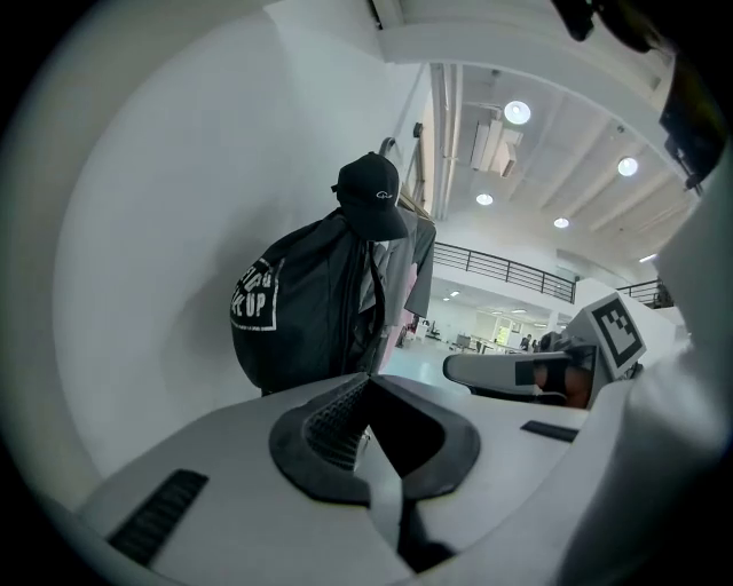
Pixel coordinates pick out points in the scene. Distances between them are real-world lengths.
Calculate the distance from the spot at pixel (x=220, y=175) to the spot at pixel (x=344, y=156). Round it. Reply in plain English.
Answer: The distance separating the spot at pixel (x=220, y=175) and the spot at pixel (x=344, y=156) is roughly 55 centimetres.
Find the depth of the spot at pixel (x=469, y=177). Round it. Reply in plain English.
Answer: Relative to the camera, the spot at pixel (x=469, y=177) sits at a depth of 435 centimetres.
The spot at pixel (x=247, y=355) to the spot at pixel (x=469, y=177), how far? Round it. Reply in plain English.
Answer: Taking depth into account, the spot at pixel (x=247, y=355) and the spot at pixel (x=469, y=177) are 649 centimetres apart.
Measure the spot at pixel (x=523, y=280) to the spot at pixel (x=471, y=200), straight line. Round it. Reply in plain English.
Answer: A string stretched from the spot at pixel (x=523, y=280) to the spot at pixel (x=471, y=200) would measure 344 centimetres.
